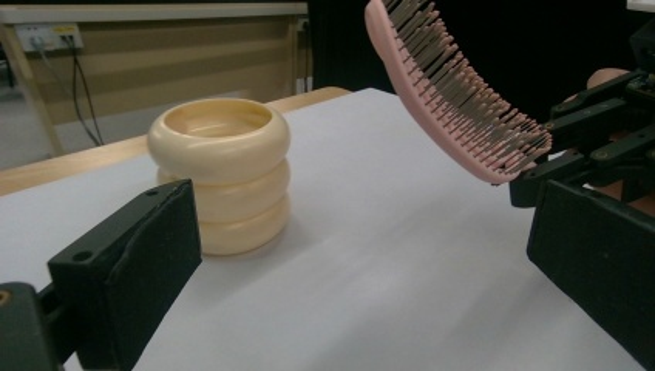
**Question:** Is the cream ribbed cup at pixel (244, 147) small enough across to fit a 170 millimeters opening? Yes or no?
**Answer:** yes

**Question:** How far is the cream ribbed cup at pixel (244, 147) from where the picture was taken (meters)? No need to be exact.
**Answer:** approx. 0.22 meters

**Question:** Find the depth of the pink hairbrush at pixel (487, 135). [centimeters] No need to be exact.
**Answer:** approx. 16 centimeters

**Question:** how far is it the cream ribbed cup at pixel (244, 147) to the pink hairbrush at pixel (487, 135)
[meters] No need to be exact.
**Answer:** approx. 0.15 meters

